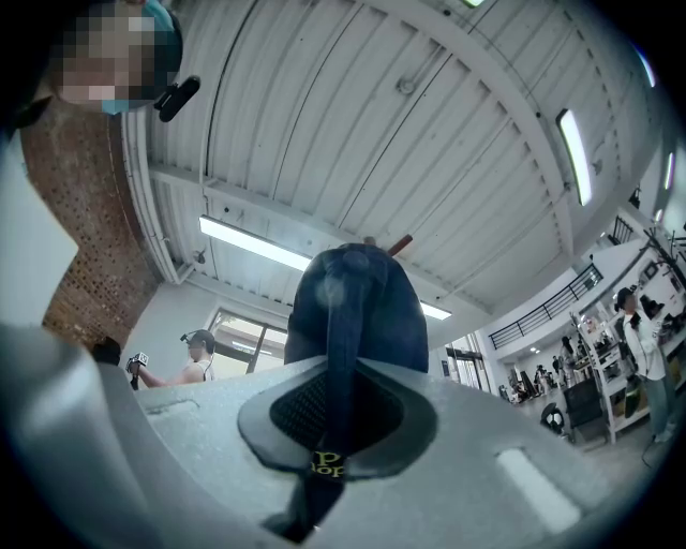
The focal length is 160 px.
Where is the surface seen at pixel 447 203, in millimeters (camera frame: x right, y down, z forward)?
(983, -717, 1335)

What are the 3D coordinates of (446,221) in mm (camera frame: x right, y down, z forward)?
(1047, -582, 1478)

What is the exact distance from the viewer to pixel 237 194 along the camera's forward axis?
124.4cm

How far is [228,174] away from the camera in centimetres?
120.3

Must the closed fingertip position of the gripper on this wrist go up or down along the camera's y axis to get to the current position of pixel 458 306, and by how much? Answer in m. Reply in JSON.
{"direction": "down", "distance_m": 0.446}

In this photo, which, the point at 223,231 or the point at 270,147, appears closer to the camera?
the point at 270,147

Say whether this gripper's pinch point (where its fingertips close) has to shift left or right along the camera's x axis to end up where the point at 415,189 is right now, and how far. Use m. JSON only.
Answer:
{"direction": "right", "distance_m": 0.632}

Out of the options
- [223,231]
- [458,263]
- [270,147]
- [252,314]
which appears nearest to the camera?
[270,147]

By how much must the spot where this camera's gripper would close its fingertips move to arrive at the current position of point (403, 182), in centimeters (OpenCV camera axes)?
(51.2, -88.1, 114.9)

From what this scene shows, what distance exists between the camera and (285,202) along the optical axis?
1.447m

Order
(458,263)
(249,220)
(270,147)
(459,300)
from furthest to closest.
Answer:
(459,300), (458,263), (249,220), (270,147)

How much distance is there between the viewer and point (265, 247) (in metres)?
1.402

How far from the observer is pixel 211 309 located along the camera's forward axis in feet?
7.504

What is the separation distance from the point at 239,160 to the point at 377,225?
147.4cm

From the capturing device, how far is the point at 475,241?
1.612 m

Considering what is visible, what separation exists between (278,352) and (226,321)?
3.583 feet

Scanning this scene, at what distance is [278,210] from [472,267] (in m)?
2.486

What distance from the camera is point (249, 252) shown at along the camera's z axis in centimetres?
195.8

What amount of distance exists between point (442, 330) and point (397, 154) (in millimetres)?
3534

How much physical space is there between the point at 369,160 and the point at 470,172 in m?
0.923

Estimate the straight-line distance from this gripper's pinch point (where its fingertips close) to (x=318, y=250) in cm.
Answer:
183.5

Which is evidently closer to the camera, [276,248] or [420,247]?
[276,248]

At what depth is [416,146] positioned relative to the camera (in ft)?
3.339

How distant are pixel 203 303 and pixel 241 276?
3.083 ft

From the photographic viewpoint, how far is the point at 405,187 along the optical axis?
1279 mm

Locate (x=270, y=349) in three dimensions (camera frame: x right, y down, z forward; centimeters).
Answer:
(-134.8, 128.9, 260.7)

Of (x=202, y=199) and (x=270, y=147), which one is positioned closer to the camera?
(x=270, y=147)
